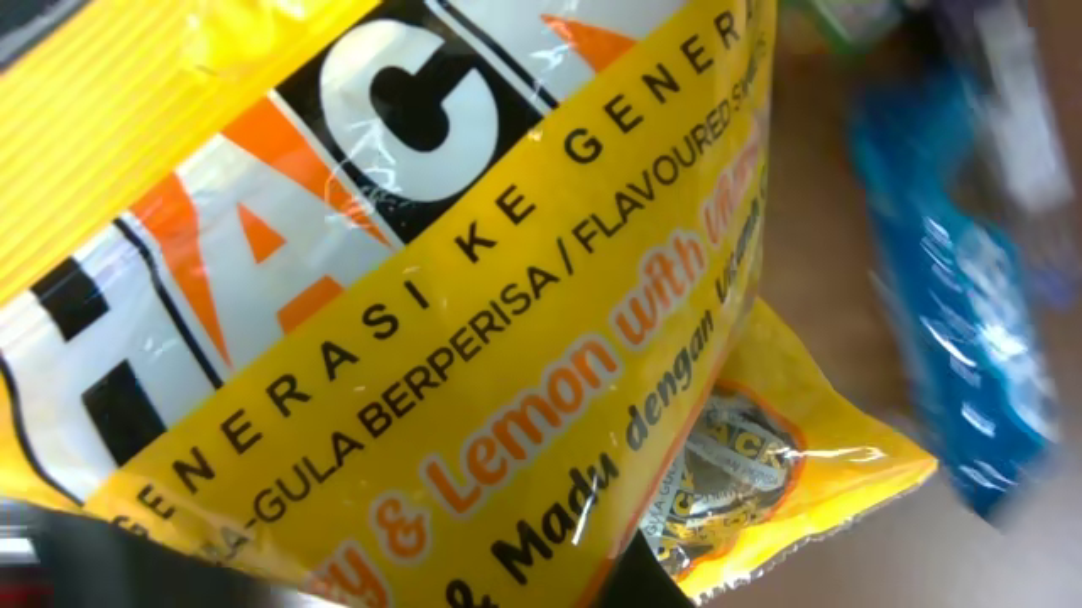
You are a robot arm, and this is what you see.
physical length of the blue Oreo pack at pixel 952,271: 0.175m.
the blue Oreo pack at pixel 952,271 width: 0.055m.
